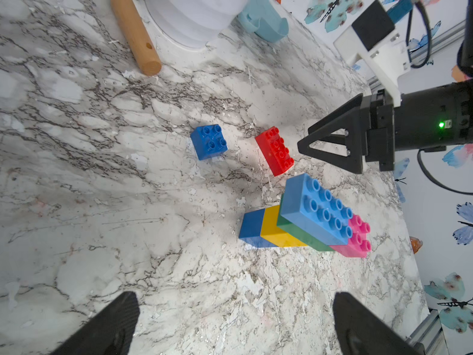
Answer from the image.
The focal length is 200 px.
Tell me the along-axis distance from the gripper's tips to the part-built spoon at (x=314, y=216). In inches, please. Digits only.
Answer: 2.5
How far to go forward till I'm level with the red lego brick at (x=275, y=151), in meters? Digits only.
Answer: 0.224
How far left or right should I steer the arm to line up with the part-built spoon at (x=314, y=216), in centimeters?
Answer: 6.1 to the right
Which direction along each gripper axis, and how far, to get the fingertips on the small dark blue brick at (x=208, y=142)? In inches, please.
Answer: 1.1 to the left, 1.0 up, 6.2 forward
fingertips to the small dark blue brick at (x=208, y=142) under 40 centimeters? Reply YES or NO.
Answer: YES.
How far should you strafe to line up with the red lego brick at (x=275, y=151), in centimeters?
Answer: 6.1 to the right
